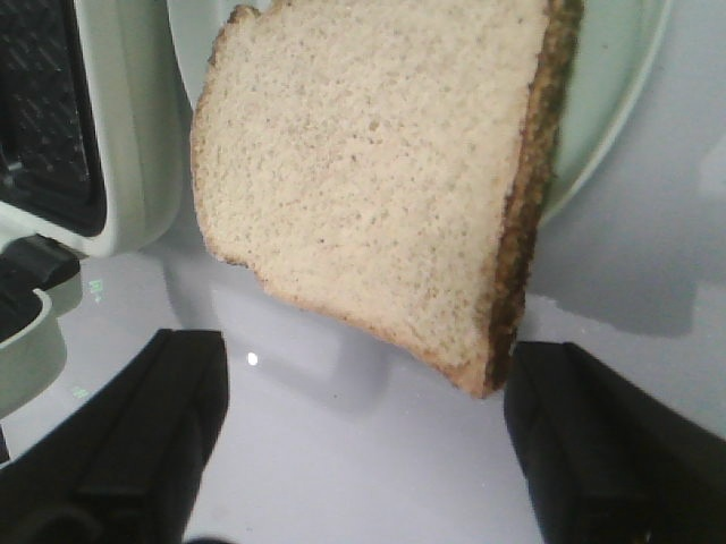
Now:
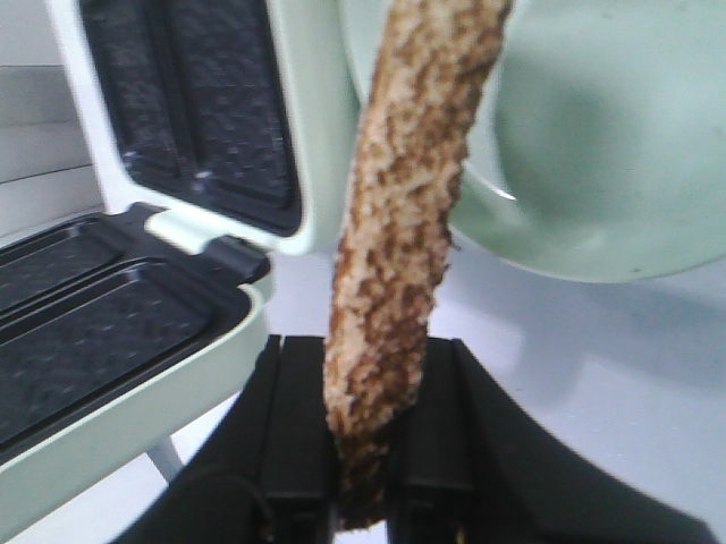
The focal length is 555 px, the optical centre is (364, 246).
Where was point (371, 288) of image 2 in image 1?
moved
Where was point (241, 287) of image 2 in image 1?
[35, 291]
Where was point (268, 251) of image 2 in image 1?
[75, 251]
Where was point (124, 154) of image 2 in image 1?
out of view
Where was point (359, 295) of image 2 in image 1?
moved
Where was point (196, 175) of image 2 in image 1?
[8, 167]
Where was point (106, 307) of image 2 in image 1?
out of view
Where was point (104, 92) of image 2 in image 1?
out of view
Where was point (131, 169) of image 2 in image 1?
out of view
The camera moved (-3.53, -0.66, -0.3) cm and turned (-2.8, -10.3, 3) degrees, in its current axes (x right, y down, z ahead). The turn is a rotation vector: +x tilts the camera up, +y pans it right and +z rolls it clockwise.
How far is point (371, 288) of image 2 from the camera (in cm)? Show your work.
In image 1: it moved, so can't triangulate
Depth by eye ≈ 8.1 cm
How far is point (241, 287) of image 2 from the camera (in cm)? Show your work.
In image 1: (35, 291)
Lens distortion: small
Corrected for the turn = (35, 291) rotated by (2.8, 10.3, -3) degrees = (161, 274)
Parallax in x = 161 - 241 = -80 px
Pixels from centre = 161 - 364 = -203 px
Depth = (focal length × move right - pixels from centre × move ahead) / parallax = (555 × (-3.53) - (-203) × (-0.3)) / (-80) = (-1959.15 - 60.9) / (-80) = -2020.05 / (-80) = 25.3 cm
